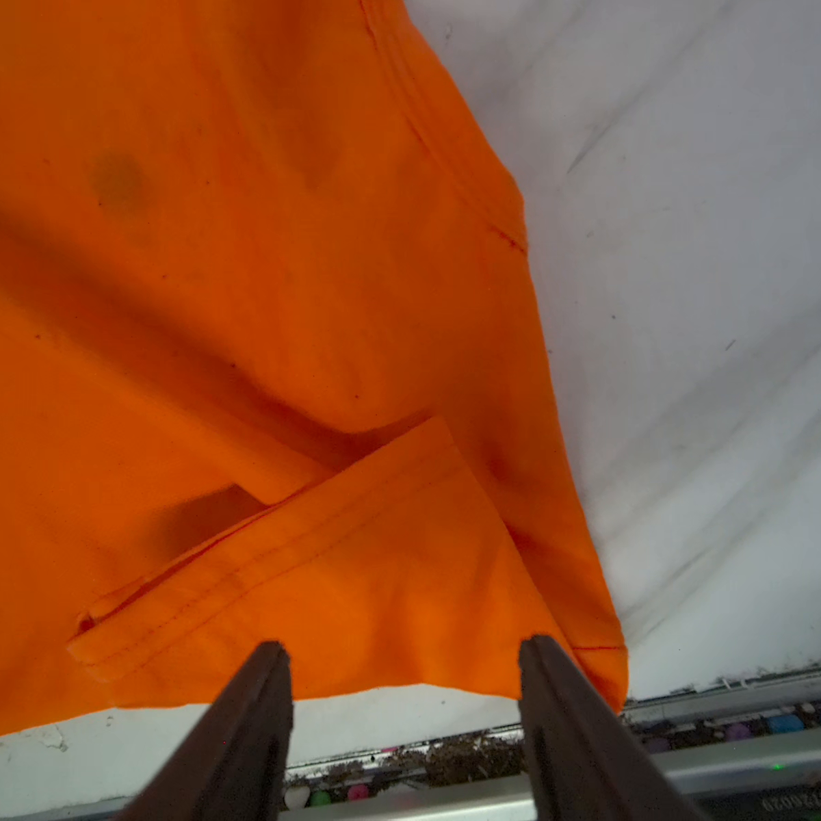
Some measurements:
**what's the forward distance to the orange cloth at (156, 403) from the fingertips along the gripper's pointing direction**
0.076 m more.

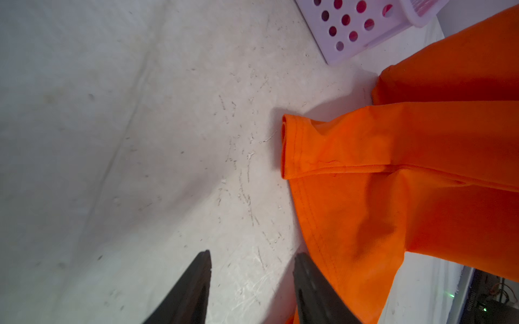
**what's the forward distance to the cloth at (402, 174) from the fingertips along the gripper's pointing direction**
0.097 m more.

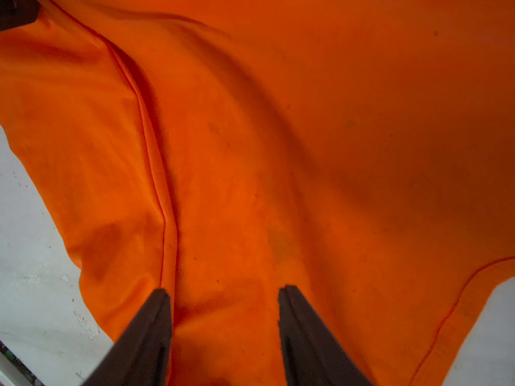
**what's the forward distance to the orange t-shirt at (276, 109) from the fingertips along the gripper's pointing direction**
0.113 m more.

